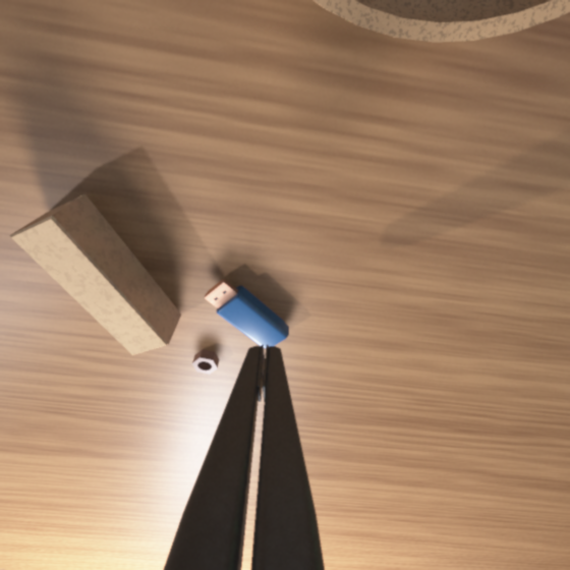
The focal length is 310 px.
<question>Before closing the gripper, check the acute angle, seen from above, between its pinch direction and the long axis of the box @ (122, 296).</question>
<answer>68 deg</answer>
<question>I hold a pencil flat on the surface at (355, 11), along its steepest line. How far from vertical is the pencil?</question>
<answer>90 deg</answer>
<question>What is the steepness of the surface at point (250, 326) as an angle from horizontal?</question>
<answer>0 deg</answer>
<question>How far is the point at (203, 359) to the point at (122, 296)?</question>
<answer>6.4 centimetres</answer>
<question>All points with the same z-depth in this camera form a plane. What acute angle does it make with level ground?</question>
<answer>36 deg</answer>
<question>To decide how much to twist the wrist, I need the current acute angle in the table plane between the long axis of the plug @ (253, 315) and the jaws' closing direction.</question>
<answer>49 deg</answer>
